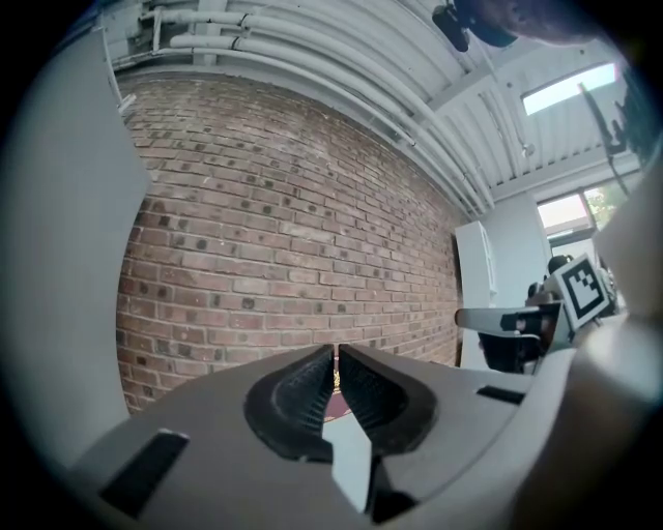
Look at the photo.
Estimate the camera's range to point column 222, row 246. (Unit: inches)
Roughly 18.3 inches.
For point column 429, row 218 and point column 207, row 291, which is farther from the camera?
Point column 429, row 218.
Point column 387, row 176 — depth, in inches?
Roughly 39.5 inches.
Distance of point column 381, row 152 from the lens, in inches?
Roughly 41.2 inches.
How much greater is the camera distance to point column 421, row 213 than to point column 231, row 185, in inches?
Roughly 25.3 inches.
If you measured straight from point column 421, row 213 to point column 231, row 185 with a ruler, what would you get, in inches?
Roughly 50.5 inches.
